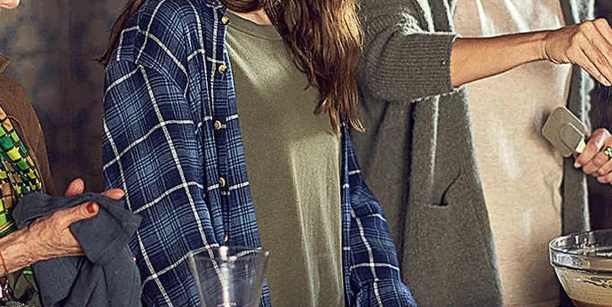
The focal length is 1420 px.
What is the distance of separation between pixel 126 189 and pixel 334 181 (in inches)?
16.9

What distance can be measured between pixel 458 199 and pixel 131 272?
866mm

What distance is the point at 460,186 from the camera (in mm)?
2916

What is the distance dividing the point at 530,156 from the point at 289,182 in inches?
30.4

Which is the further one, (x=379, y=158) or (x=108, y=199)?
(x=379, y=158)

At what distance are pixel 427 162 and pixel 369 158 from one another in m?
0.14

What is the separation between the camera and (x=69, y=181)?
16.5 ft

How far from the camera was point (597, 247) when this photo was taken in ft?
8.48

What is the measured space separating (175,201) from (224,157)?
0.14m

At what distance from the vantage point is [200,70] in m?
2.40

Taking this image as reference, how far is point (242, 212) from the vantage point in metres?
2.41

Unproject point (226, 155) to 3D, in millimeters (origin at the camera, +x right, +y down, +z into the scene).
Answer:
(-131, 3, 2405)

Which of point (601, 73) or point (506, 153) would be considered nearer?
point (601, 73)

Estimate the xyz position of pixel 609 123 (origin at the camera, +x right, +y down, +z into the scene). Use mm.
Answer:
(1123, -111, 5189)

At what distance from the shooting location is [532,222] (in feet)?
10.1

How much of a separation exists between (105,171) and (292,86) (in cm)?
39

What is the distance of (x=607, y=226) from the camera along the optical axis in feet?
16.2

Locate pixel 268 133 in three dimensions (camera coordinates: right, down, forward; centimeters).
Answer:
(-6, -4, 250)

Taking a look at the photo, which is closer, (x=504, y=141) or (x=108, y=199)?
(x=108, y=199)

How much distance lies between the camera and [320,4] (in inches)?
103

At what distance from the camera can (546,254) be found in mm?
3100
